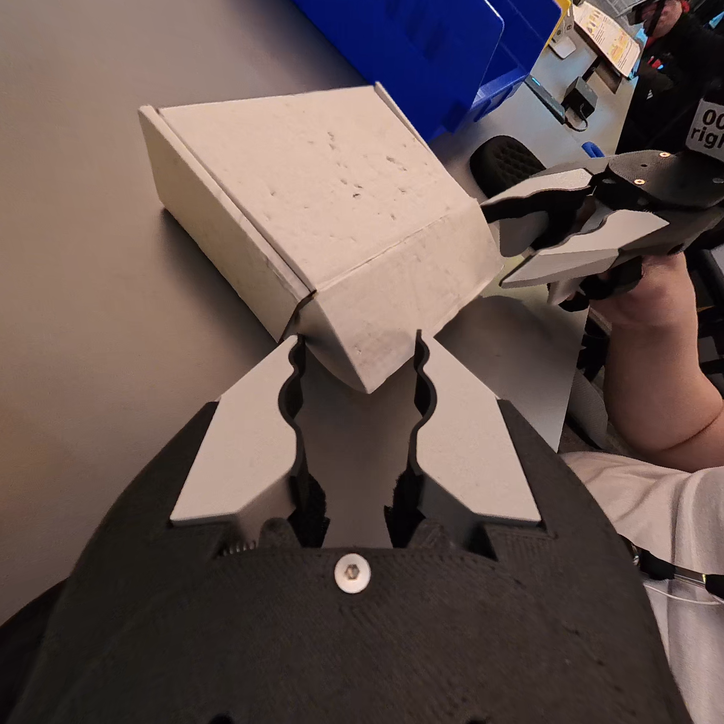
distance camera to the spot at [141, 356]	0.143 m
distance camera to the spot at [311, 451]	0.162 m
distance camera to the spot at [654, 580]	0.225 m
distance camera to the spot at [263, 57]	0.251 m
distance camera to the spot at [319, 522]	0.152 m
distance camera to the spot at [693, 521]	0.246 m
